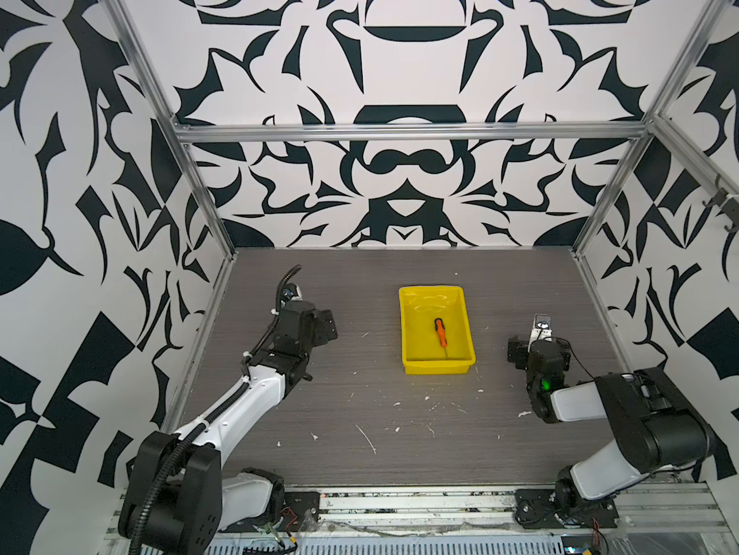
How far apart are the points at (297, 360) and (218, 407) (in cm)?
16.9
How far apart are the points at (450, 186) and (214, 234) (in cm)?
76.4
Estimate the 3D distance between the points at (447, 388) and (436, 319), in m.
0.193
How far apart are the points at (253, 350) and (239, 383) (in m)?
0.117
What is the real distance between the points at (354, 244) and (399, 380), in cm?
52.5
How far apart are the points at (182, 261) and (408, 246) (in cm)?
68.8
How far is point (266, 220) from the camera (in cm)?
119.3
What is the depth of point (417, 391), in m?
0.921
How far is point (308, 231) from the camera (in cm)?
121.8
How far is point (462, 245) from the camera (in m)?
1.276
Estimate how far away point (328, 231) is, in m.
1.232
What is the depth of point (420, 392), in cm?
92.1
